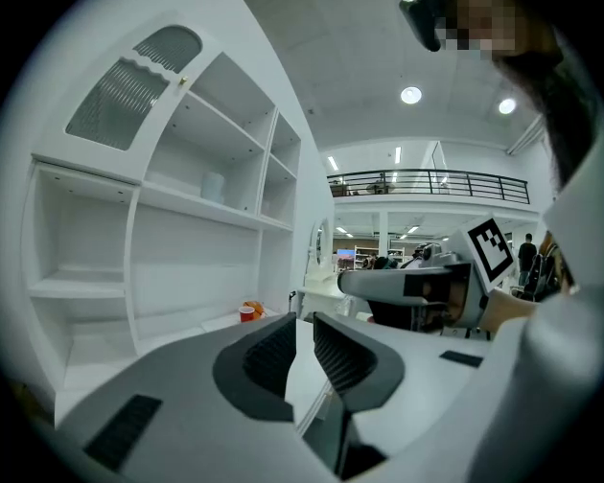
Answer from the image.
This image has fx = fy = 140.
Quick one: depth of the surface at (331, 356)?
0.081 m
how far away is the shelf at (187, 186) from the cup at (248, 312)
0.616 m
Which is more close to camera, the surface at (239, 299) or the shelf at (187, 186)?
The shelf at (187, 186)
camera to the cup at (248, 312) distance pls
0.598 m
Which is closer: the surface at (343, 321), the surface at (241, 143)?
The surface at (343, 321)
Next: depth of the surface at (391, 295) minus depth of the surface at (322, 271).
-1.599 m
